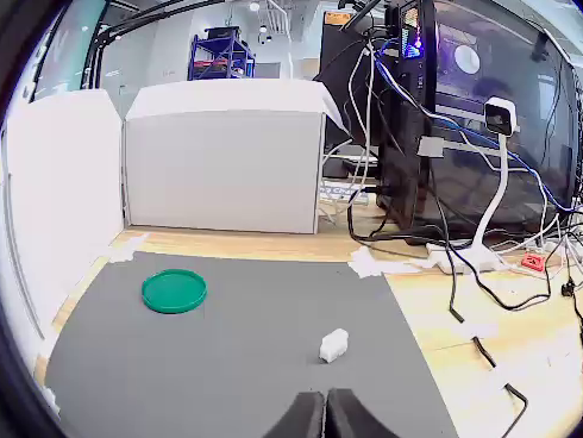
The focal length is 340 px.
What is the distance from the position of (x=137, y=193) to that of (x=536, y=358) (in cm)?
63.2

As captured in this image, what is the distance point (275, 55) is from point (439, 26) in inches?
206.44

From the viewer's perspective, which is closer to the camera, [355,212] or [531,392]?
[531,392]

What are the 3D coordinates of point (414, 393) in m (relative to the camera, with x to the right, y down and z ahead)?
(0.098, 0.147, 0.224)

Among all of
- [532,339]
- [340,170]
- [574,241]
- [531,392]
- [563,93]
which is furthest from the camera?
[340,170]

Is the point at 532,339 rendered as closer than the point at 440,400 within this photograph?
No

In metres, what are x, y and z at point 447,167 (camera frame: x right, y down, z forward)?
(0.241, -0.081, 0.475)

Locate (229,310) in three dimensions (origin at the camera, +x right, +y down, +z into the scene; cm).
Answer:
(-6.8, 9.7, 34.2)

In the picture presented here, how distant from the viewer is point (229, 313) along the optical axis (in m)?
0.336

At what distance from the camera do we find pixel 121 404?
18.0 centimetres

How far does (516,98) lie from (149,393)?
674 millimetres

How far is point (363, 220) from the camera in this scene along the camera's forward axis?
1.985 ft

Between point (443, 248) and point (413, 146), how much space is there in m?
0.164

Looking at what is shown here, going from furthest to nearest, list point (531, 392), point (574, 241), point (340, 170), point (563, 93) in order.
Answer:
point (340, 170) > point (574, 241) > point (563, 93) > point (531, 392)

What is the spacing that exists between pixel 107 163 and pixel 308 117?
33.1 cm

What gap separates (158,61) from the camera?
3736 millimetres

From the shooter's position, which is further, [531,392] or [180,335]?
[180,335]

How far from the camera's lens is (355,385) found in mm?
243

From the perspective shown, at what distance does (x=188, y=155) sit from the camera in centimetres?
49.3

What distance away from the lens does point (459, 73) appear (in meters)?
0.419

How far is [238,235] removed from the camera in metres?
0.533

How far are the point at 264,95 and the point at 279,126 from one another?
0.207 ft

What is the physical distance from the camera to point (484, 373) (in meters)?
0.228
